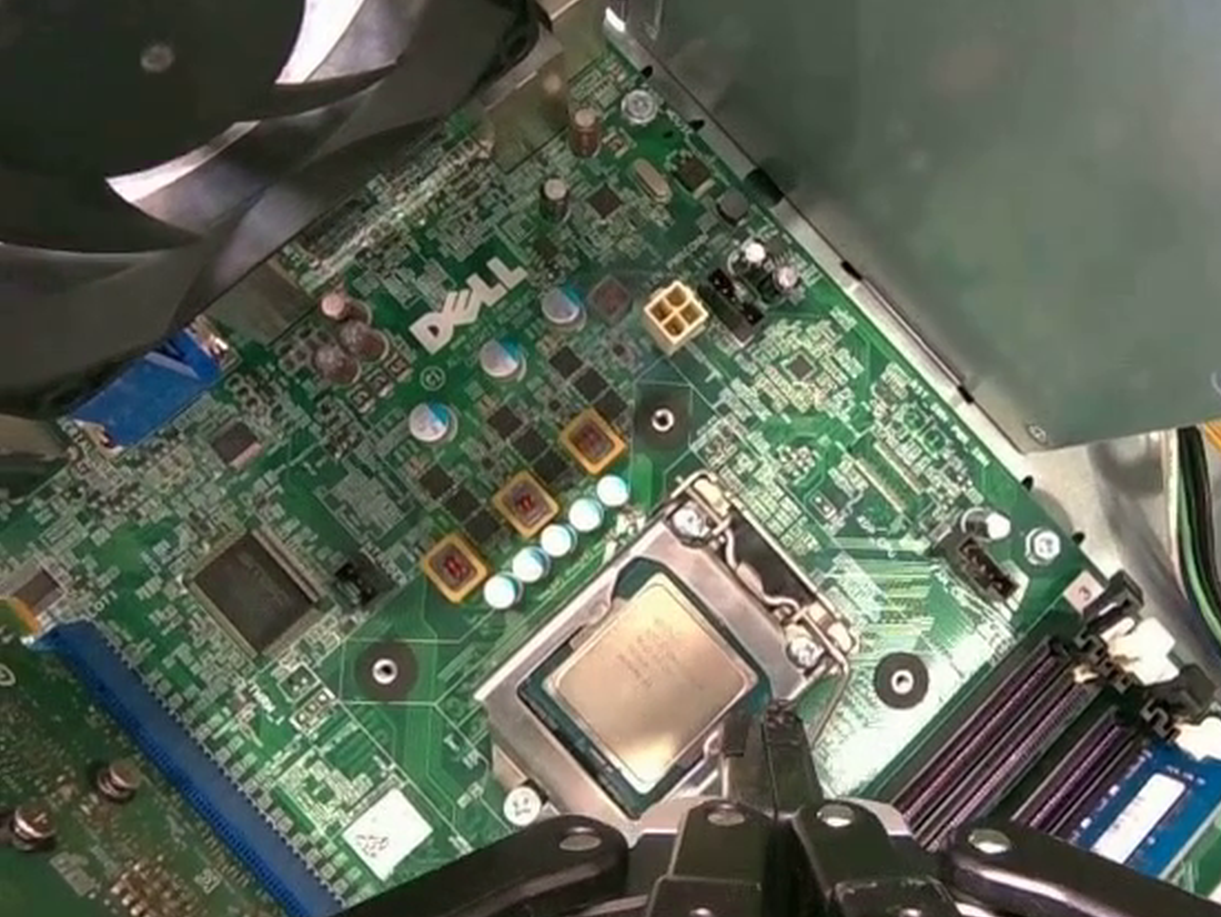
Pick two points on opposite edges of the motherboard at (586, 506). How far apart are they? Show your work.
Actual span: about 16.3 cm
Opposite edges: (244, 805), (842, 285)
Span in the image = sqrt((842 - 244)^2 + (805 - 285)^2) = 792 px
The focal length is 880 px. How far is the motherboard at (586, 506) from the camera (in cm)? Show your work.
Depth = focal length * actual span / span in the image = 880 * 16.3 / 792 = 18.1 cm
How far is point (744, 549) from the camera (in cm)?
18.7
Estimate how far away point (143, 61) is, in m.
0.089
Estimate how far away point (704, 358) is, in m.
0.194
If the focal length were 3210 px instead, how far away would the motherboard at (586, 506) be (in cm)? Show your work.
Depth = focal length * actual span / span in the image = 3210 * 16.3 / 792 = 66.1 cm
